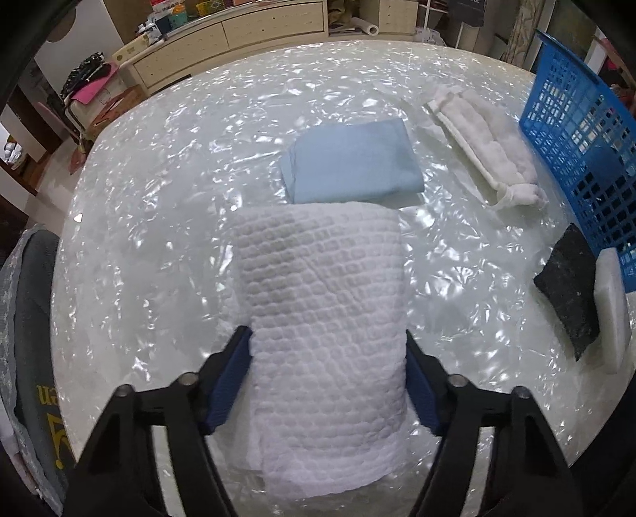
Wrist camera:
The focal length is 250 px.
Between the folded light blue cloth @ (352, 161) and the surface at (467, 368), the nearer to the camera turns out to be the surface at (467, 368).
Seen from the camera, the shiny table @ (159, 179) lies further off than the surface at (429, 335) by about 49 mm.
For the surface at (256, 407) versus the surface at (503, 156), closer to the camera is the surface at (256, 407).
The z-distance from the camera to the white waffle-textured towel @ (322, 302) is 96 mm.
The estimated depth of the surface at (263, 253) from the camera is 102 mm.
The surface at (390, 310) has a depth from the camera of 95 mm.
